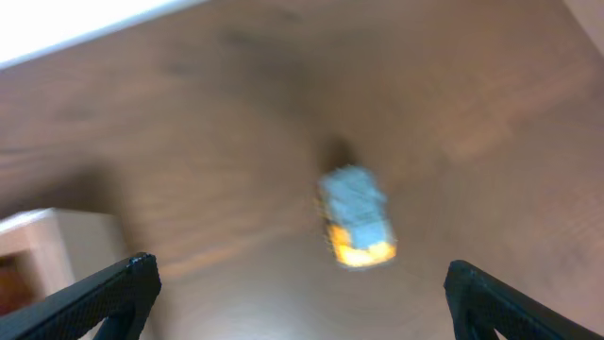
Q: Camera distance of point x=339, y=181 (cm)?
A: 29.9
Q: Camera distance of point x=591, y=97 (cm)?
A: 40.2
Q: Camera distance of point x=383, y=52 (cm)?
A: 40.8
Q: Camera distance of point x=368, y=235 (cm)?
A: 29.3
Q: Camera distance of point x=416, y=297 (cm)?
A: 34.6
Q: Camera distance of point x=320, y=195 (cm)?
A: 36.7
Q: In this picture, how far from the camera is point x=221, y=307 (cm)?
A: 33.9
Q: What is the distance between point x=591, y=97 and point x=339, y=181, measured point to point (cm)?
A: 37.7
